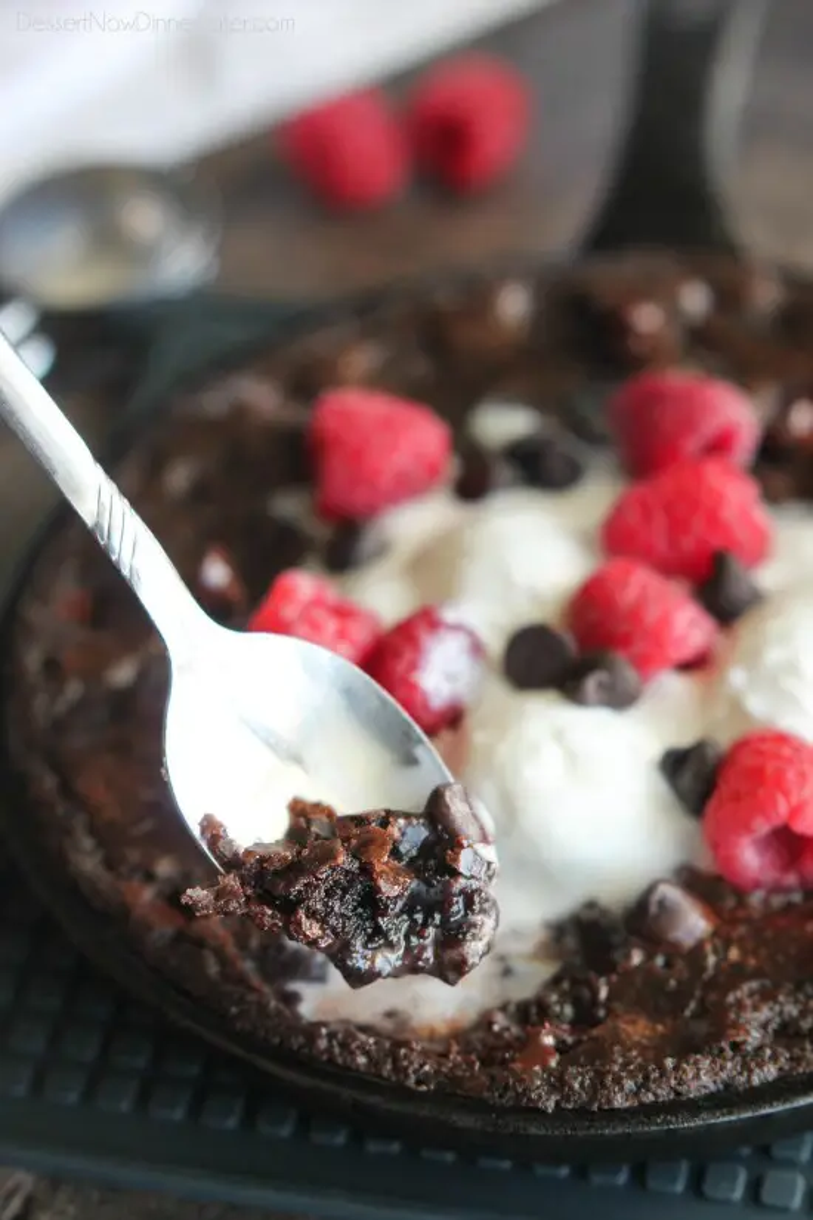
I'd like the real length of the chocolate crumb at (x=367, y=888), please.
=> 3.9cm end to end.
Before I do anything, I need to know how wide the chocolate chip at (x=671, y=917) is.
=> That'd be about 1.1cm.
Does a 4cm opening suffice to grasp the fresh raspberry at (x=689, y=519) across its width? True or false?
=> true
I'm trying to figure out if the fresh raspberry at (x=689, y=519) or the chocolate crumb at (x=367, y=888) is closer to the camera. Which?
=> Looks like the chocolate crumb.
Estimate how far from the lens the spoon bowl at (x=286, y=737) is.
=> I'd estimate 29.2cm.
